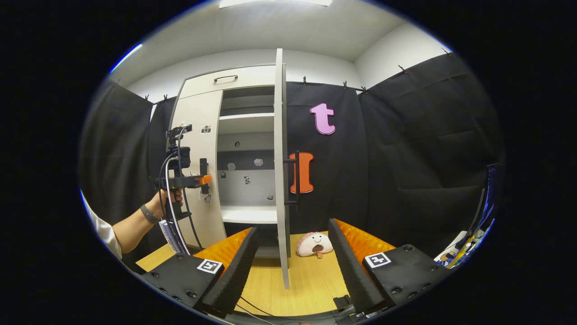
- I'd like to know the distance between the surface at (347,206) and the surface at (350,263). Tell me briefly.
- approx 0.868 meters
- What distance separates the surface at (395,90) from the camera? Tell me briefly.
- Close to 0.623 meters.
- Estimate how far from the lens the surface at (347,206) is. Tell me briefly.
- It's 0.841 meters away.
